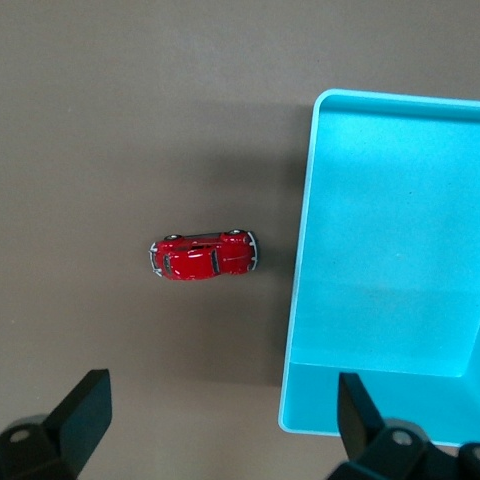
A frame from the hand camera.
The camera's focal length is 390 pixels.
Measured from the fingertips, the toy car @ <194, 257> is 24.1 cm away.
The distance from the camera to the blue box @ <432, 287> is 43.1 cm.
The lateral shift required before the jaws line up with the blue box @ <432, 287> is 21.4 cm to the right.
